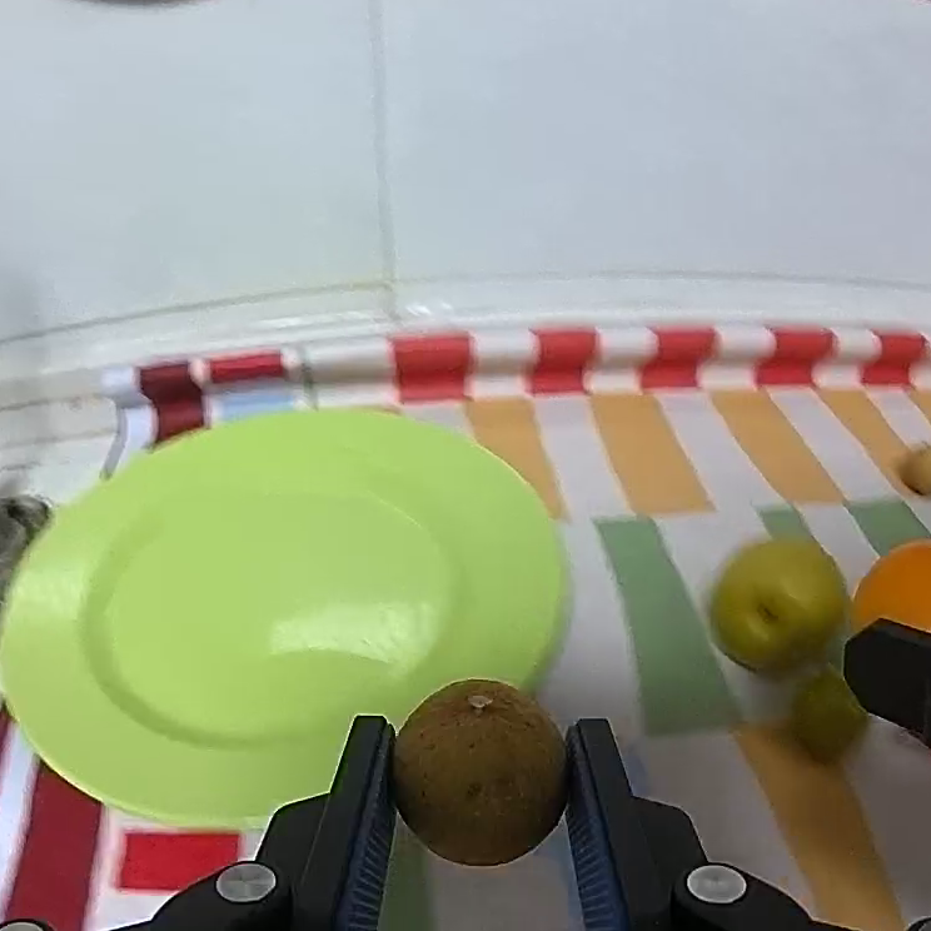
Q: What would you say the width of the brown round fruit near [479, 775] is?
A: 0.026 metres
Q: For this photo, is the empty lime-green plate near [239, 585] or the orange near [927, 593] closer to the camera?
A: the orange
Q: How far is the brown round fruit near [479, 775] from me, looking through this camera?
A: 0.106 metres
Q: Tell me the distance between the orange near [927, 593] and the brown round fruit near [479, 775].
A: 0.098 metres
